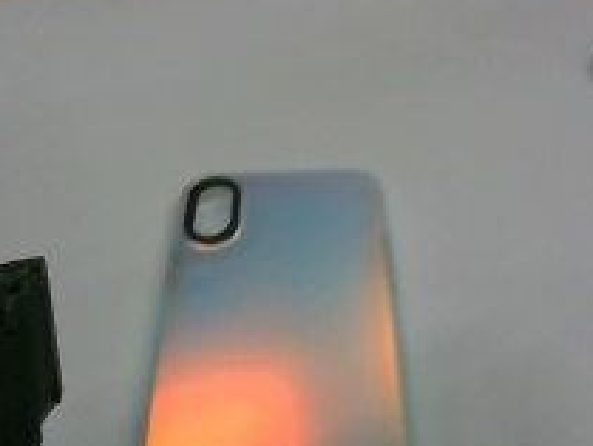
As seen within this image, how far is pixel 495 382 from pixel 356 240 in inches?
2.71

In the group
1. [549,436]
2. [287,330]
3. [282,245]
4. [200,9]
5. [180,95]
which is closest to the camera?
[549,436]

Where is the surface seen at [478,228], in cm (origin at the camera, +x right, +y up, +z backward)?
(6.6, -0.2, -22.4)

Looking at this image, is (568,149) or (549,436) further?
(568,149)

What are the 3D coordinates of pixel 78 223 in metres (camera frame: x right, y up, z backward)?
(-0.081, 0.000, -0.231)

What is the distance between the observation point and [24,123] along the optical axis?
0.27 m

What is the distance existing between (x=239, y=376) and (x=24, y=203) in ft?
0.38

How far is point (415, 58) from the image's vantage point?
0.965 ft

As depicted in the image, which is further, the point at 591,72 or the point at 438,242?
the point at 591,72

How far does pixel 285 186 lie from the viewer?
0.788ft

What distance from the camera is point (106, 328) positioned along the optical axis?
0.20 meters

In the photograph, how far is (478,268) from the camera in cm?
21.2

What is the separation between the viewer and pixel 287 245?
0.22 meters

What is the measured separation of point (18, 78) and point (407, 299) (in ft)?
0.69

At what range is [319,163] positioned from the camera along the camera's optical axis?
24.8cm

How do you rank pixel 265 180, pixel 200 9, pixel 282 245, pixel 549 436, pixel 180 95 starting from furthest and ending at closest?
pixel 200 9 → pixel 180 95 → pixel 265 180 → pixel 282 245 → pixel 549 436

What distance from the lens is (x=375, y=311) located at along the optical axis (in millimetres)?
201

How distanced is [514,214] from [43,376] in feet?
0.61

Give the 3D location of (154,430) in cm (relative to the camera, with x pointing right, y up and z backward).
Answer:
(-4.1, -6.0, -17.5)

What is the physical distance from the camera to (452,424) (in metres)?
0.17

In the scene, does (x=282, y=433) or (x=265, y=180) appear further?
(x=265, y=180)

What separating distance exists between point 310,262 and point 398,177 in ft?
0.18
